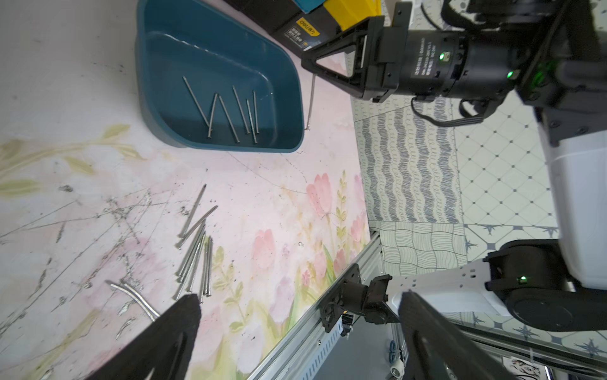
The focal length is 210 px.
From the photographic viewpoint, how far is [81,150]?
21.4cm

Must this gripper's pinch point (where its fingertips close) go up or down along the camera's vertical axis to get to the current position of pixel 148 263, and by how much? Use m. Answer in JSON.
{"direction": "down", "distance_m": 0.036}

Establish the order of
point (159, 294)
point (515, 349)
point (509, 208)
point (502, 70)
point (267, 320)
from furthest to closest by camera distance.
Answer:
point (515, 349)
point (509, 208)
point (267, 320)
point (159, 294)
point (502, 70)

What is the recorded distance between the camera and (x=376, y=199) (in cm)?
79.6

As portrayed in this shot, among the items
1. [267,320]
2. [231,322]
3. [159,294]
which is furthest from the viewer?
[267,320]

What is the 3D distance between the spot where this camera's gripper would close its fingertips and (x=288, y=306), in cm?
36.8

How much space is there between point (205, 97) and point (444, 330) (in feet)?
1.15

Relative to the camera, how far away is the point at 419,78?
0.670ft

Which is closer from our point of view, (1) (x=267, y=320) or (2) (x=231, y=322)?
(2) (x=231, y=322)

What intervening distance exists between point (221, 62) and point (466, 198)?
708mm

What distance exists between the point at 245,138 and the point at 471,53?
0.990ft

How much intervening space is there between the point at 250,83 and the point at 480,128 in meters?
0.60

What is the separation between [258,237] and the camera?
1.235 feet

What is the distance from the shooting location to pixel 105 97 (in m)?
0.23

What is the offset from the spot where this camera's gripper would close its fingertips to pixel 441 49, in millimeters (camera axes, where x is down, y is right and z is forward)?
(-166, 129, 98)

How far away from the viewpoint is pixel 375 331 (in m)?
0.71

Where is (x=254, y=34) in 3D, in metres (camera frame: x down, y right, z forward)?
(-0.206, -0.066, 0.310)

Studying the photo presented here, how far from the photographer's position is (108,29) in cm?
23.5

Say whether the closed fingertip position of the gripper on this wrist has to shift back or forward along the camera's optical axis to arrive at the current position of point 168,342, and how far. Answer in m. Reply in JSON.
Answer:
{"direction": "back", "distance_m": 0.019}

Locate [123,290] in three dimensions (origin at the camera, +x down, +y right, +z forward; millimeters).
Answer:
(107, -190, 230)

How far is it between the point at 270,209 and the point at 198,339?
0.21m

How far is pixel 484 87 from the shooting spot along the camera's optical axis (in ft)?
0.65

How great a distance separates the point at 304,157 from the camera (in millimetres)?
491

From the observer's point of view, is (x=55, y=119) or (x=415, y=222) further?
(x=415, y=222)

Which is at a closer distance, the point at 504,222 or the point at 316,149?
the point at 316,149

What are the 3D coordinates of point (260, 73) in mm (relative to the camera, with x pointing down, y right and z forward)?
(-193, -71, 393)

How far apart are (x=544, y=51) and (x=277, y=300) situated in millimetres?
449
